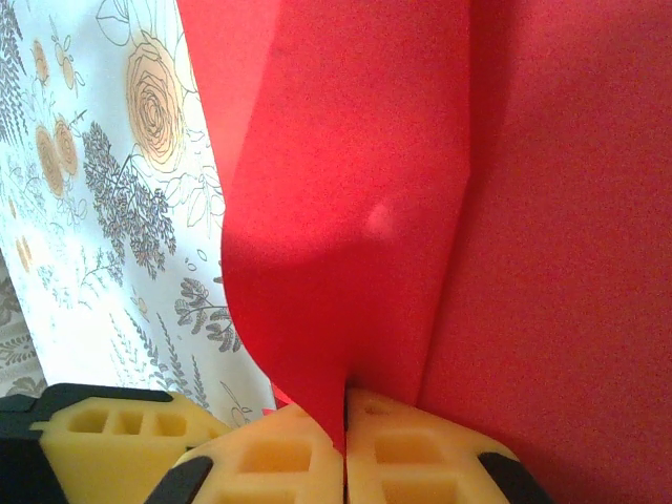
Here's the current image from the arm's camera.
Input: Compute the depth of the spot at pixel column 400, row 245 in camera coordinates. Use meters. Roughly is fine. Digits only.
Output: 0.07
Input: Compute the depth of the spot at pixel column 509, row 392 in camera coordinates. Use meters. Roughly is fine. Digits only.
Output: 0.07
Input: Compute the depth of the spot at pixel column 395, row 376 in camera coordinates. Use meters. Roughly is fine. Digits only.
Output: 0.08
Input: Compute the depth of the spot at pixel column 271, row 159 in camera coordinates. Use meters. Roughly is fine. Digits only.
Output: 0.07
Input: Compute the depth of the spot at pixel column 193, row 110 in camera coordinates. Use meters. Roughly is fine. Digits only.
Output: 0.11
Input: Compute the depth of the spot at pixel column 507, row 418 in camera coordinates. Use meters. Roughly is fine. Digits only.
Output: 0.07
